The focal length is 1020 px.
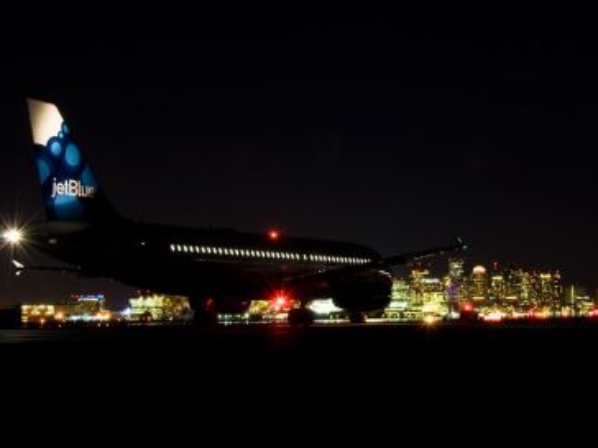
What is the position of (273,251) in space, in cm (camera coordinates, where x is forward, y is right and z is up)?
(4509, -111, -123)

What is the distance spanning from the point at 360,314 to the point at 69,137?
64.7ft

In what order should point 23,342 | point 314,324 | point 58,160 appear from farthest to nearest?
point 314,324 > point 58,160 > point 23,342

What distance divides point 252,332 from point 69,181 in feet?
32.4

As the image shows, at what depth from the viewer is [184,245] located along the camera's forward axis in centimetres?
3968

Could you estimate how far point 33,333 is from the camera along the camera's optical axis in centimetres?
3388

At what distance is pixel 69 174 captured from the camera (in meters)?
37.0

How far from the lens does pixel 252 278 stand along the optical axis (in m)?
43.0

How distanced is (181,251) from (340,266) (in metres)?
12.1

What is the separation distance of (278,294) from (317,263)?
4.27 m

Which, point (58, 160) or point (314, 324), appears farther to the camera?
point (314, 324)

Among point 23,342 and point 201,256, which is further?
point 201,256

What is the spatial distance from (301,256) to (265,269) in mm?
3553

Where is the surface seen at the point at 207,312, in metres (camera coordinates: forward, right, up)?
(44.47, -3.91, -3.82)

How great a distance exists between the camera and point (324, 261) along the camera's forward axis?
49315mm

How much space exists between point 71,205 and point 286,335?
12.3 metres

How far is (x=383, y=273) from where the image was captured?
1951 inches

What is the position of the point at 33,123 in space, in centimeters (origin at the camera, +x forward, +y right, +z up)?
(3589, -907, 344)

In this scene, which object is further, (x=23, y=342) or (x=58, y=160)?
(x=58, y=160)

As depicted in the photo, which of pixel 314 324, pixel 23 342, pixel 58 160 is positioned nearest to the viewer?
pixel 23 342

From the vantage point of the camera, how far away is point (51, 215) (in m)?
36.9

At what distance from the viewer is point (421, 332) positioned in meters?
31.3

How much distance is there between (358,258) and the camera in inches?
2127
